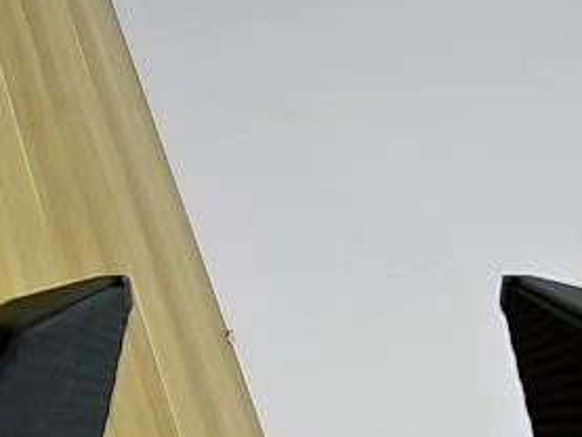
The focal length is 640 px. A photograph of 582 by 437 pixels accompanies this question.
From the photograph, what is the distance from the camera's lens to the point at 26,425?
0.071 meters

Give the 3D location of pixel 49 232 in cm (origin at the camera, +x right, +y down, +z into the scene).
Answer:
(-19.1, 1.1, 51.5)

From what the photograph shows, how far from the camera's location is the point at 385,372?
724 millimetres

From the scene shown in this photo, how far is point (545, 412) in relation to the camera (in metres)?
0.086

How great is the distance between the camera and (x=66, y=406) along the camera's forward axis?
0.265 ft

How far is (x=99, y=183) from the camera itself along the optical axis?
0.647 meters

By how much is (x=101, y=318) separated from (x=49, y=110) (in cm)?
57.3

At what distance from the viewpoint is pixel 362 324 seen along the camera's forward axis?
74.5 centimetres

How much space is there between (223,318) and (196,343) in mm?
107

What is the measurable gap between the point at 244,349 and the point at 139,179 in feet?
0.799

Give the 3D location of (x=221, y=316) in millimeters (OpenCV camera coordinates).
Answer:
(-90, 127, 829)

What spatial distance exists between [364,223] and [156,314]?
0.273m

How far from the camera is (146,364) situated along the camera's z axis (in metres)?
0.573

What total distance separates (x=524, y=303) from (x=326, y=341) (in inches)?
26.63

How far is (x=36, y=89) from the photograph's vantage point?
2.005ft

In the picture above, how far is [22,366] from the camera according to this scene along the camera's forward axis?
0.070 meters

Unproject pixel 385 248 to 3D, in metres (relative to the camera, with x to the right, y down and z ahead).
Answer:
(0.113, 0.037, 0.757)
